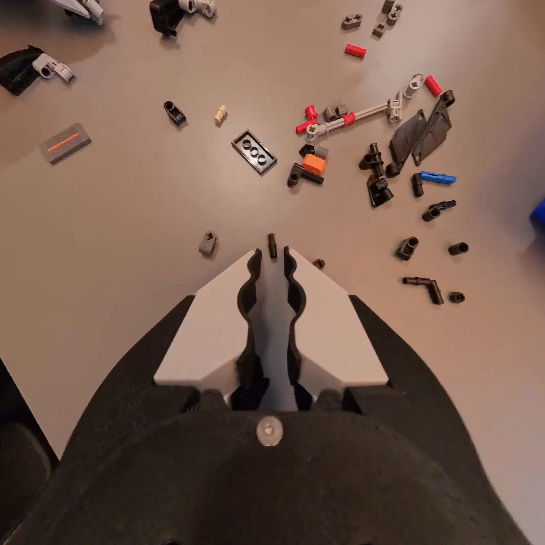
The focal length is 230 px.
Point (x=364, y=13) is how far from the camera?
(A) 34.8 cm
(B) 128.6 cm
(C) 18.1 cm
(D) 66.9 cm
(C) 18.1 cm
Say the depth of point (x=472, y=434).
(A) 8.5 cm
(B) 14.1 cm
(B) 14.1 cm
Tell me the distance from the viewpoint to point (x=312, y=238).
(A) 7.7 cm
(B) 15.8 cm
(B) 15.8 cm
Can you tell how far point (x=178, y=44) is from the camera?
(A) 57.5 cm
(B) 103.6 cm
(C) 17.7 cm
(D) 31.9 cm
(C) 17.7 cm
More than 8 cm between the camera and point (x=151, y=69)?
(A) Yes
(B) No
(A) Yes
